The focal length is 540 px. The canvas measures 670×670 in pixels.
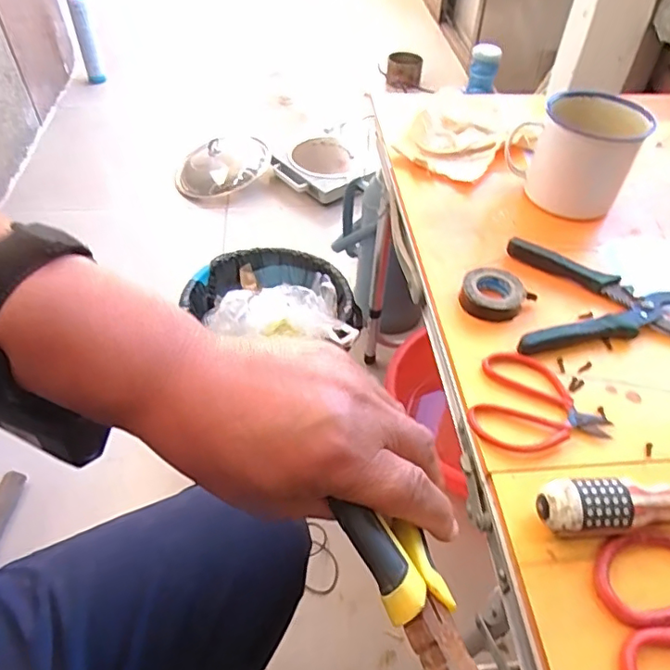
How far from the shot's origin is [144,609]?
0.393 meters

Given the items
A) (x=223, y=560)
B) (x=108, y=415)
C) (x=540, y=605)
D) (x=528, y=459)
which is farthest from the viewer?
(x=223, y=560)

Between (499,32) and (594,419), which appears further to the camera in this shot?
(499,32)

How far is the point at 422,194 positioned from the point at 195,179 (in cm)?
106.4

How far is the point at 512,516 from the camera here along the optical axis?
0.354 meters

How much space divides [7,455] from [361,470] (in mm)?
1000

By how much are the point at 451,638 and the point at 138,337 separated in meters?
0.176

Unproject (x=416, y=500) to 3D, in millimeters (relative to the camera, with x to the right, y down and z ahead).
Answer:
(35, 71, 229)

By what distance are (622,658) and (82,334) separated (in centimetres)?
32.6

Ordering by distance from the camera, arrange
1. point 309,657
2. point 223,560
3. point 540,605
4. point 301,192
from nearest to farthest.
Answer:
point 540,605 → point 223,560 → point 309,657 → point 301,192

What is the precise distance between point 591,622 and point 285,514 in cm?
20.6

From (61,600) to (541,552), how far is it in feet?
1.096

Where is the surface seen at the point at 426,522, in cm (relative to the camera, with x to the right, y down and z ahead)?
(4.0, 8.3, 23.6)

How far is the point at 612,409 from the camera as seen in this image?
411 millimetres

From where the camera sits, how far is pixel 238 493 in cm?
22.8

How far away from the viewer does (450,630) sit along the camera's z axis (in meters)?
0.213

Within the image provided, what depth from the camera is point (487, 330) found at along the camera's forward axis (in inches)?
18.65

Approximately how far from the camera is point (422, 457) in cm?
25.1

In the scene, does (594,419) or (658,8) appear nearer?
(594,419)

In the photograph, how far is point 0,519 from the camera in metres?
0.892

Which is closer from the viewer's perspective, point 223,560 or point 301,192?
point 223,560

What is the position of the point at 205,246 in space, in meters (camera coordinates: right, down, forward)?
(-0.365, -0.250, 1.538)

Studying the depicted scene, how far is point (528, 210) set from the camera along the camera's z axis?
595 millimetres
